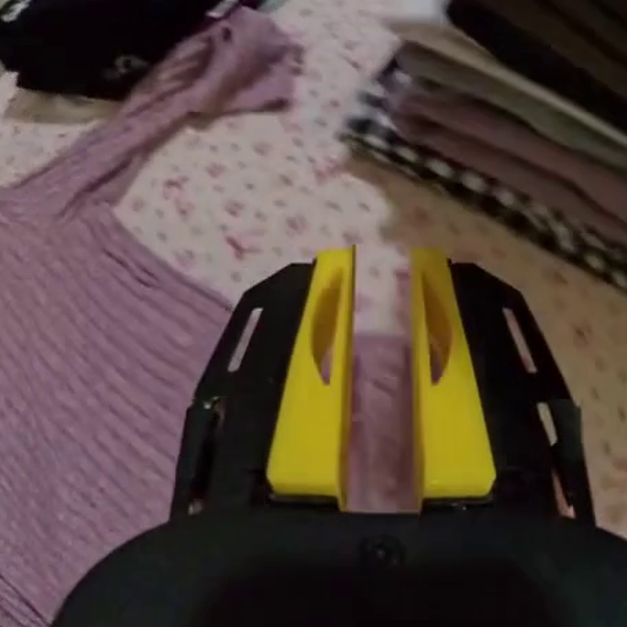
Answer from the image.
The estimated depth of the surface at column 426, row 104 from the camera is 0.20 metres.
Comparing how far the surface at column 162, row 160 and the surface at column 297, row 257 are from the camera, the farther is the surface at column 162, row 160.
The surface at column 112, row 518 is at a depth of 0.27 metres.
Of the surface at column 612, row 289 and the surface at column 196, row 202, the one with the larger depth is the surface at column 196, row 202.
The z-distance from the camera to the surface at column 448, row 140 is 0.22 metres.
